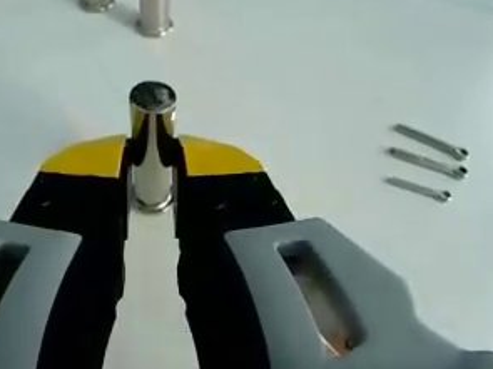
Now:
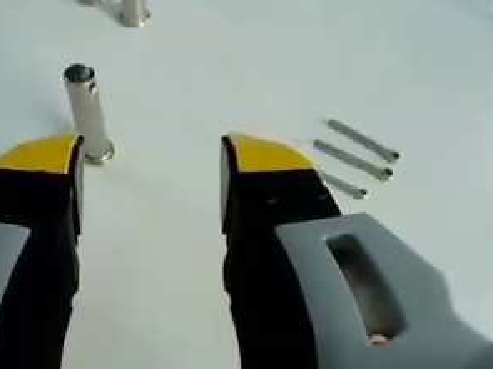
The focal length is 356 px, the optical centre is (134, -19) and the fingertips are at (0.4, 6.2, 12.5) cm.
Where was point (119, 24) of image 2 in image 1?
[136, 33]
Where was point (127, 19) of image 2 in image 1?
[146, 27]
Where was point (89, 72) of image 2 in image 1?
[167, 92]
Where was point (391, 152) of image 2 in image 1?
[460, 150]
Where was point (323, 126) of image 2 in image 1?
[391, 132]
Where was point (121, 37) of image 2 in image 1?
[139, 47]
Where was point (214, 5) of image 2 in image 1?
[239, 11]
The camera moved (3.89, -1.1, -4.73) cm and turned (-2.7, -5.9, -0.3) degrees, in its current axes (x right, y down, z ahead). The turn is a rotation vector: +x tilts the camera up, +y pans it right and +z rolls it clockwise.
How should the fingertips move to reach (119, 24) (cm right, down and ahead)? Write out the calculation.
In image 1: (136, 33)
Lens distortion: small
With the camera's turn undone = (136, 33) rotated by (2.7, 5.9, 0.3) degrees = (172, 16)
Parallax in x = 172 − 119 = 53 px
Pixels from centre = 172 − 134 = 38 px
Depth = (focal length × move right − pixels from centre × move ahead) / parallax = (356 × 3.89 − 38 × (-4.73)) / 53 = (1384.84 − (-179.74)) / 53 = 1564.58 / 53 = 29.5 cm
Right of the camera = (x − centre x) × depth / focal length = (119 − 134) × 29.5 / 356 = -1.2 cm
Down from the camera = (y − centre y) × depth / focal length = (24 − (-19)) × 29.5 / 356 = 3.6 cm
Offset = (right, down, depth) − fingertips = (-1.2, 3.6, 29.5) − (0.4, 6.2, 12.5) = (-1.6, -2.6, 17.0) cm
Would the fingertips close on that exact spot? no
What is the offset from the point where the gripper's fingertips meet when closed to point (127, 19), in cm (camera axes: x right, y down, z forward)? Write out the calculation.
In image 1: (146, 27)
Lens distortion: small
With the camera's turn undone = (146, 27) rotated by (2.7, 5.9, 0.3) degrees = (183, 11)
Parallax in x = 183 − 127 = 56 px
Pixels from centre = 183 − 134 = 49 px
Depth = (focal length × move right − pixels from centre × move ahead) / parallax = (356 × 3.89 − 49 × (-4.73)) / 56 = (1384.84 − (-231.77)) / 56 = 1616.61 / 56 = 28.9 cm
Right of the camera = (x − centre x) × depth / focal length = (127 − 134) × 28.9 / 356 = -0.6 cm
Down from the camera = (y − centre y) × depth / focal length = (19 − (-19)) × 28.9 / 356 = 3.1 cm
Offset = (right, down, depth) − fingertips = (-0.6, 3.1, 28.9) − (0.4, 6.2, 12.5) = (-1.0, -3.1, 16.4) cm
Would the fingertips close on that exact spot? no
